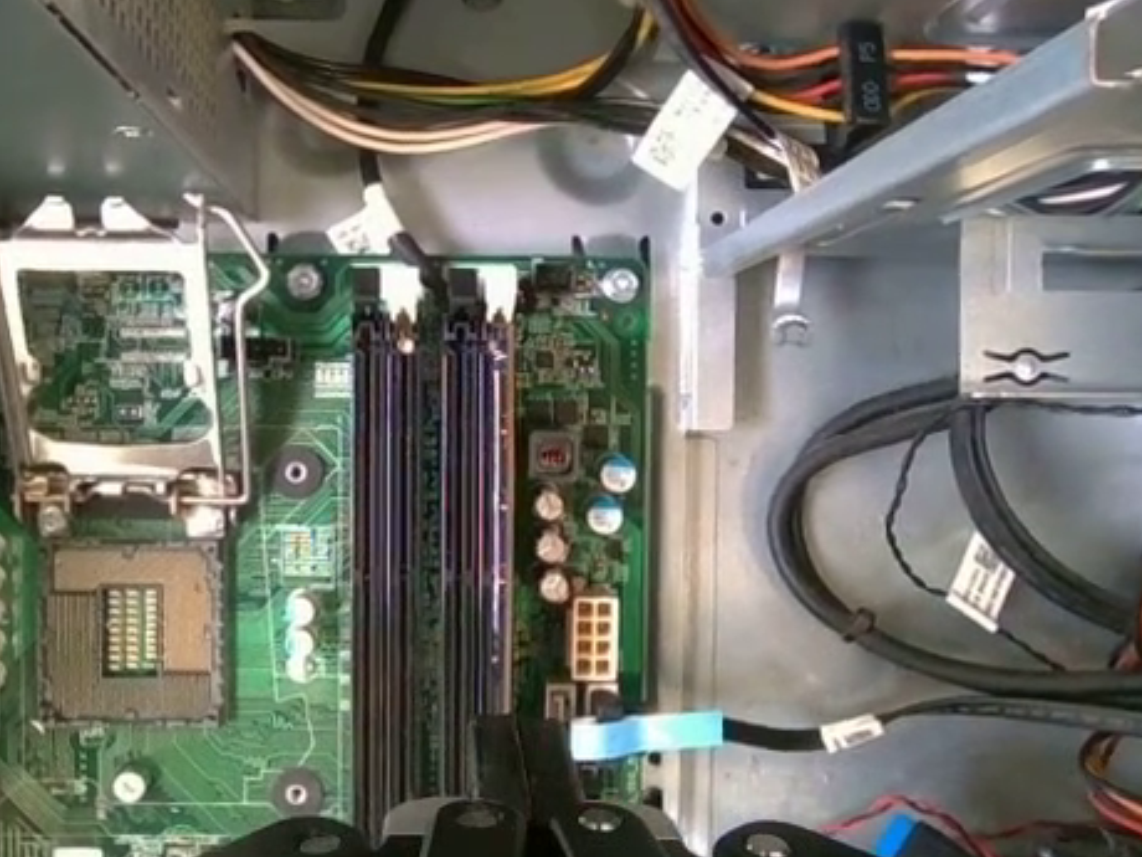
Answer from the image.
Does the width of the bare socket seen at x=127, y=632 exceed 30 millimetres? yep
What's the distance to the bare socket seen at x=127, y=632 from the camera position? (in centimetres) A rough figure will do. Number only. 23
